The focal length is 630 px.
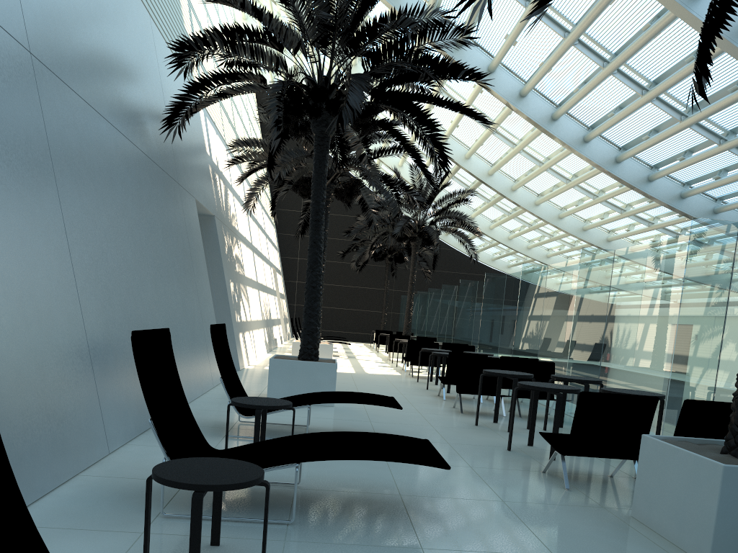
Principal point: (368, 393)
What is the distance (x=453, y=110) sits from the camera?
9.47 meters

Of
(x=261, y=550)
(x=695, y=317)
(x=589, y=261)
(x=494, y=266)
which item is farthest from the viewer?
(x=494, y=266)

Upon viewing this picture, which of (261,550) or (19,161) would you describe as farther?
(19,161)

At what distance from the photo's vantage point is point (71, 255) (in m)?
5.21

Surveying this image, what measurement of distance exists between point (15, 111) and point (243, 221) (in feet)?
46.8

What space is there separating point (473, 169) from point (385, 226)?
3.76 metres

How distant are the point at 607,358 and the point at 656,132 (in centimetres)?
774

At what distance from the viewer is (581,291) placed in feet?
30.6

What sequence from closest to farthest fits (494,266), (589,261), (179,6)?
(589,261)
(179,6)
(494,266)

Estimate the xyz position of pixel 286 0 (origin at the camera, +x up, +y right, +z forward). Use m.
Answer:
(5.05, -1.06, 8.06)

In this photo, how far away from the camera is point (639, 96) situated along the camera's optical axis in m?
13.2

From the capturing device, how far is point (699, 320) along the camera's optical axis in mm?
6583

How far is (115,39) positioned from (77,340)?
4.57 meters

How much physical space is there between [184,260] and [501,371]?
5005mm

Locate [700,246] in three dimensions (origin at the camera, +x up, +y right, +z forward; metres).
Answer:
(1.52, 3.42, 6.48)

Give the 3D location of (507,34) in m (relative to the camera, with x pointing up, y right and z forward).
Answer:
(7.76, 3.00, 13.59)

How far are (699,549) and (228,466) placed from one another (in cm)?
295

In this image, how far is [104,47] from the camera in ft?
23.0

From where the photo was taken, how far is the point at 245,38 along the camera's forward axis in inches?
324

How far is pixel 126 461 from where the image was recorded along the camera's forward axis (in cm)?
521

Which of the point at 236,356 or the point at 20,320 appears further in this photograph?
the point at 236,356

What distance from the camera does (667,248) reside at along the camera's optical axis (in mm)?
7833

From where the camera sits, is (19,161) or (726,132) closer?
(19,161)
